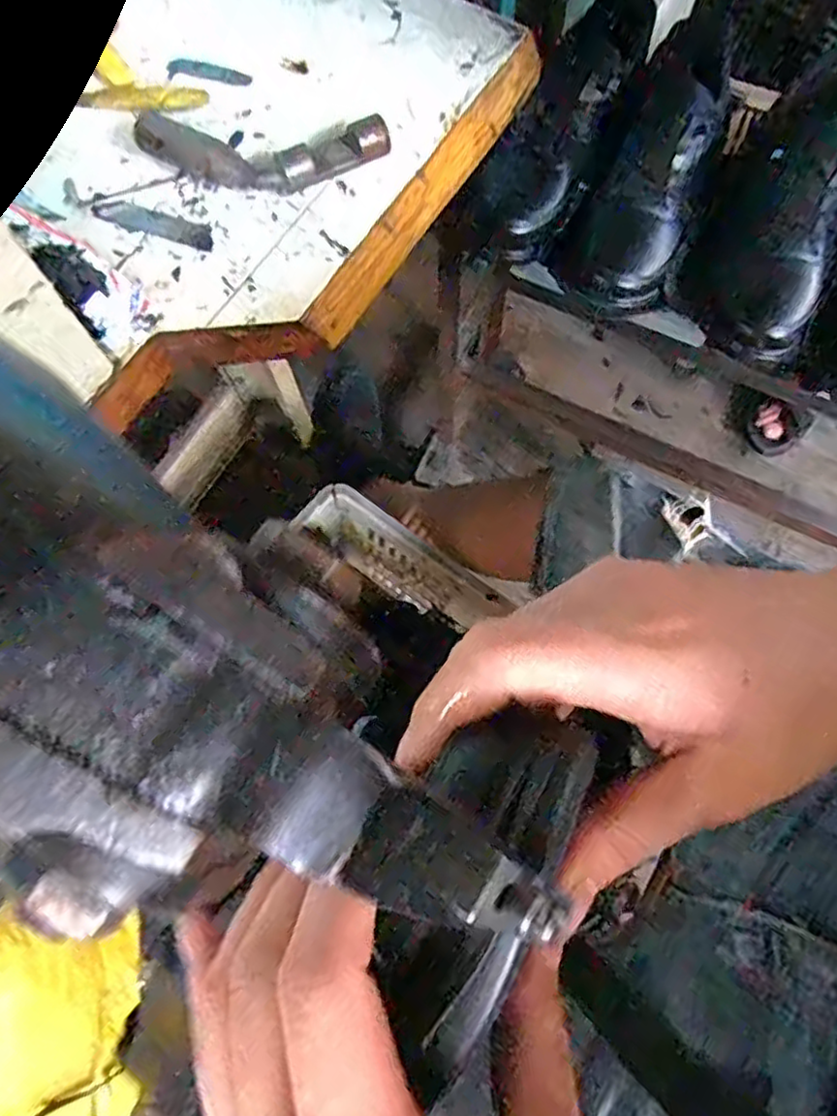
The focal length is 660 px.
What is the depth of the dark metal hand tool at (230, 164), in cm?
43.0
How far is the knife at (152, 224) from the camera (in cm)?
43.0
